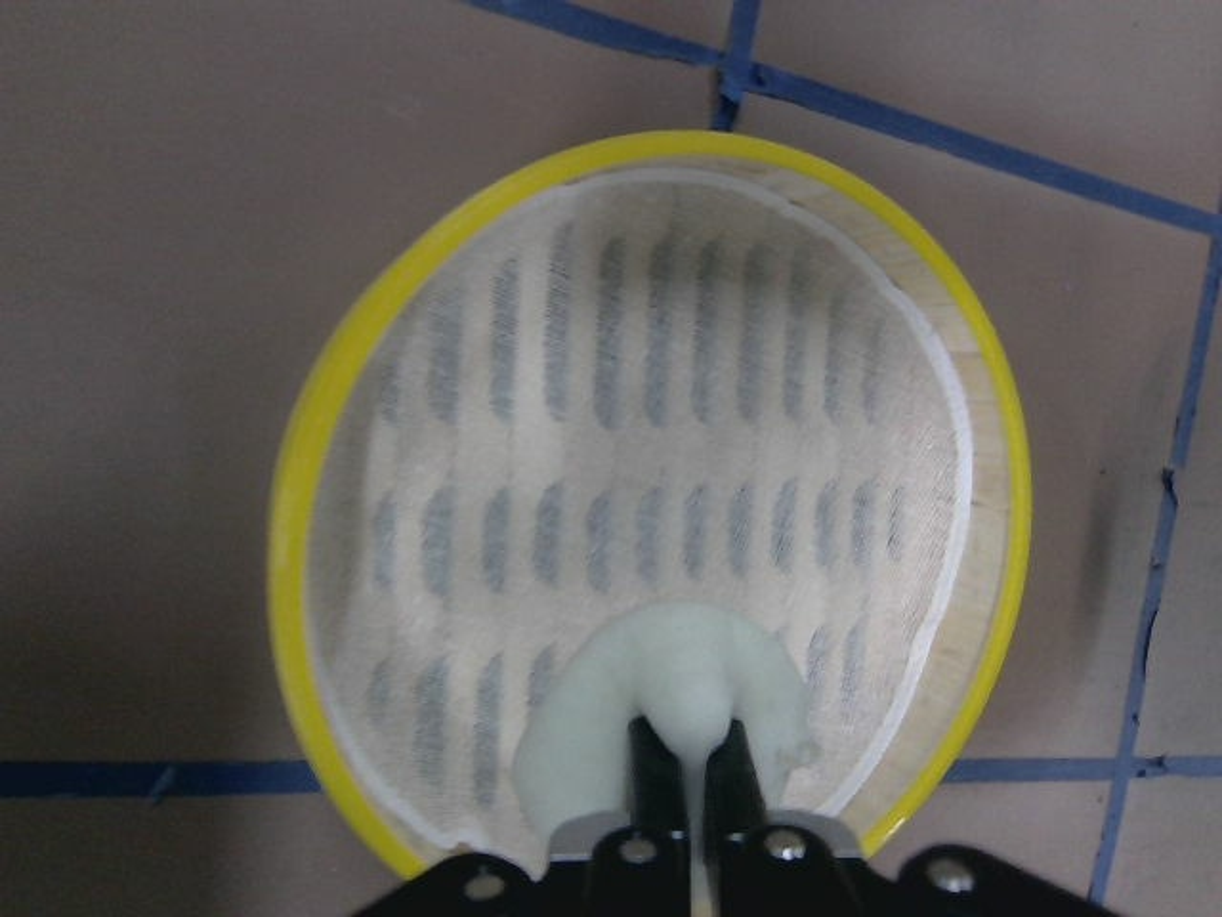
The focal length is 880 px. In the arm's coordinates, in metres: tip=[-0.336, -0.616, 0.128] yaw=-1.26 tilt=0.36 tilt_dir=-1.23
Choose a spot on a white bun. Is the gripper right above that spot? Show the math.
White bun: pixel (590, 719)
Spot straight below the gripper: (567, 663)
Offset right in the picture ~ -0.010 m (measured parallel to the ground, though from here the point appears right of the landing spot)
Offset up in the picture ~ 0.003 m
Picture right, in the arm's axes = (cos(yaw), sin(yaw)) = (cos(-1.26), sin(-1.26)) = (0.306, -0.952)
Picture up, in the arm's axes = (-sin(yaw), cos(yaw)) = (0.952, 0.306)
Move = offset right * picture right + offset up * picture up = -0.010 * (0.306, -0.952) + 0.003 * (0.952, 0.306) = (0.000, 0.010) m
New position = tip + move = (-0.336, -0.616) + (0.000, 0.010) = (-0.336, -0.606) m
Distance to move = sqrt(0.000**2 + 0.010**2) = 0.010 m
Lined up (within 0.02 m)? 0.010 < 0.02, so yes
